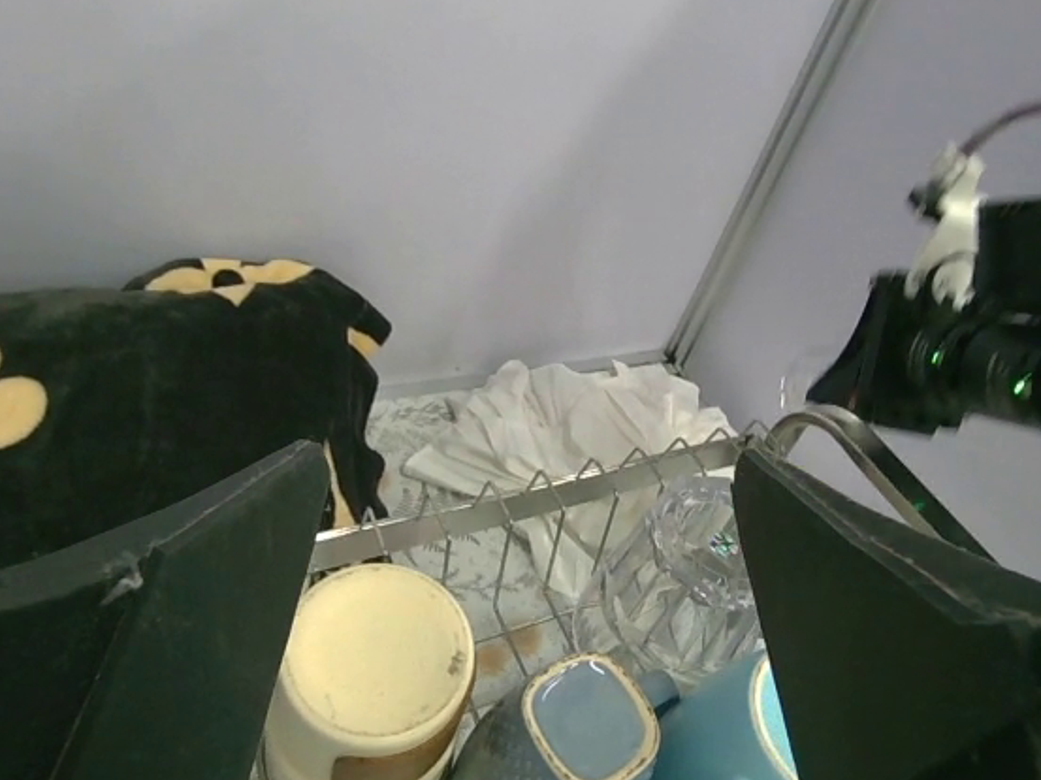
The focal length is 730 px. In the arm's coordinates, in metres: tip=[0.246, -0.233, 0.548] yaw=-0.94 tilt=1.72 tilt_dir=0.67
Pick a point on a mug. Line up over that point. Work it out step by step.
Mug: pixel (377, 671)
Going straight down, the gripper lands at: (422, 713)
Offset right in the image ≈ -0.015 m
Offset up in the image ≈ 0.011 m
Image right, in the arm's axes = (cos(yaw), sin(yaw)) = (cos(-0.94), sin(-0.94)) = (0.590, -0.808)
Image up, in the arm's axes = (-sin(yaw), cos(yaw)) = (0.808, 0.590)
Move = offset right * image right + offset up * image up = -0.015 * (0.590, -0.808) + 0.011 * (0.808, 0.590) = (0.000, 0.019) m
New position = tip + move = (0.246, -0.233) + (0.000, 0.019) = (0.246, -0.214) m
Length of the move = sqrt(0.000^2 + 0.019^2) = 0.019 m
Lined up before moving (within 0.02 m)? 0.019 < 0.02, so yes
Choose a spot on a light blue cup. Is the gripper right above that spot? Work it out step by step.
Light blue cup: pixel (569, 745)
Going straight down, the gripper lands at: (422, 713)
Offset right in the image ≈ 0.047 m
Offset up in the image ≈ -0.007 m
Image right, in the arm's axes = (cos(yaw), sin(yaw)) = (cos(-0.94), sin(-0.94)) = (0.590, -0.808)
Image up, in the arm's axes = (-sin(yaw), cos(yaw)) = (0.808, 0.590)
Move = offset right * image right + offset up * image up = 0.047 * (0.590, -0.808) + (-0.007) * (0.808, 0.590) = (0.022, -0.042) m
New position = tip + move = (0.246, -0.233) + (0.022, -0.042) = (0.268, -0.275) m
Length of the move = sqrt(0.022^2 + (-0.042)^2) = 0.047 m
Lined up (within 0.02 m)? 0.047 >= 0.02, so no
